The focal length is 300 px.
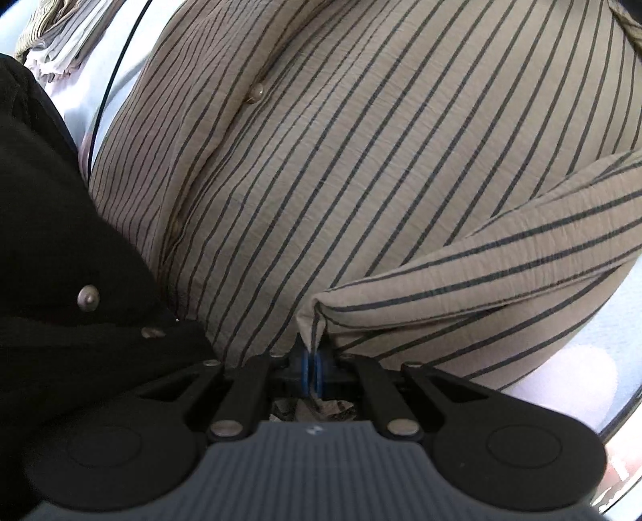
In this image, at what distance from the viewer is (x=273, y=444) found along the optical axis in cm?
5.1

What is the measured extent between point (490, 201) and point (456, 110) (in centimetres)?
4.7

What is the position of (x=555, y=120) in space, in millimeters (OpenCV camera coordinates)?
(117, -73, 99)

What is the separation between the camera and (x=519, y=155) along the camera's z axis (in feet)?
0.358

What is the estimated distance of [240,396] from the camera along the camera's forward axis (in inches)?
2.72

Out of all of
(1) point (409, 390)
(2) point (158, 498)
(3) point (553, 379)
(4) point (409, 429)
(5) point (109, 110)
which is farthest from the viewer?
(5) point (109, 110)

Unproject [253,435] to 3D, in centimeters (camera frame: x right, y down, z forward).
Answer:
(-1.3, 3.3, 5.4)

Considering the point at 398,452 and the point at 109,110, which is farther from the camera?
the point at 109,110

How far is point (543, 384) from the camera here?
11.6 centimetres

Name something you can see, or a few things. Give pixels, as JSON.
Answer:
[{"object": "thin black cable", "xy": [127, 42]}, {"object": "small button", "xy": [255, 92]}, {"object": "striped shirt", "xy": [461, 292]}]

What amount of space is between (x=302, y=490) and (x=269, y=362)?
0.055 m

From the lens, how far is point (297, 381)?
92mm

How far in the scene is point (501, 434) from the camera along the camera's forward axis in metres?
0.048

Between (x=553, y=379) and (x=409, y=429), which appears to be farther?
(x=553, y=379)

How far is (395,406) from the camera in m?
0.065

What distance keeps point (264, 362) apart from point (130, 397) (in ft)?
0.147

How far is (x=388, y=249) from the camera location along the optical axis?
0.139 metres

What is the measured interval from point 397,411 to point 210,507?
0.149 feet
